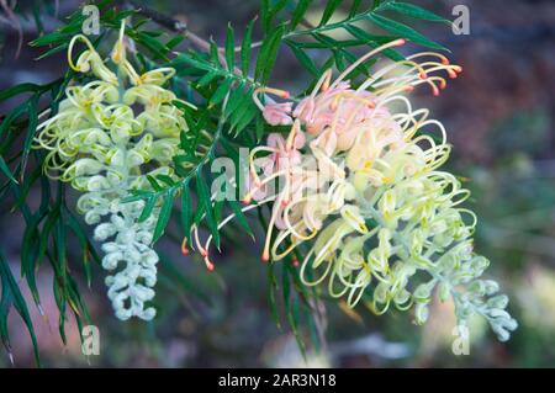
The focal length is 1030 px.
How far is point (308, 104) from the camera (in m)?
0.43
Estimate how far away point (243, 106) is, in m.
0.43
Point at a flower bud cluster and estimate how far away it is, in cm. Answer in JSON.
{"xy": [115, 162], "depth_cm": 43.0}
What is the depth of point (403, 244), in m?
0.44
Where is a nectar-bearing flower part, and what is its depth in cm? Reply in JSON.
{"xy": [373, 195], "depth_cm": 44.1}
